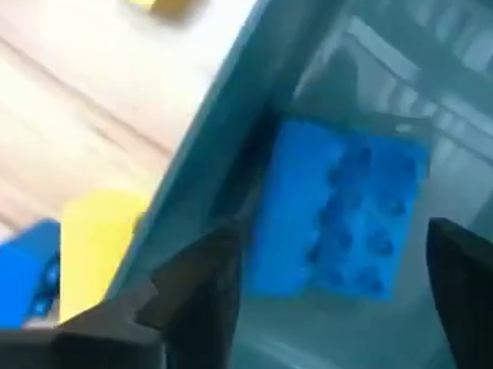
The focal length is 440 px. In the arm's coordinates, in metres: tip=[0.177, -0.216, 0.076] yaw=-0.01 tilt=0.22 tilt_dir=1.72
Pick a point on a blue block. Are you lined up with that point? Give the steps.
Blue block: pixel (344, 209)
Where the gripper would land: (322, 196)
Offset right in the image ≈ 0.008 m
Offset up in the image ≈ -0.006 m
Image right, in the arm's axes = (cos(yaw), sin(yaw)) = (cos(-0.01), sin(-0.01)) = (1.000, -0.010)
Image up, in the arm's axes = (-sin(yaw), cos(yaw)) = (0.010, 1.000)
Move = offset right · image right + offset up · image up = 0.008 · (1.000, -0.010) + (-0.006) · (0.010, 1.000) = (0.008, -0.006) m
New position = tip + move = (0.177, -0.216) + (0.008, -0.006) = (0.185, -0.222) m
Distance to move = √(0.008² + (-0.006)²) = 0.010 m
Lined up (within 0.02 m)? 0.010 < 0.02, so yes
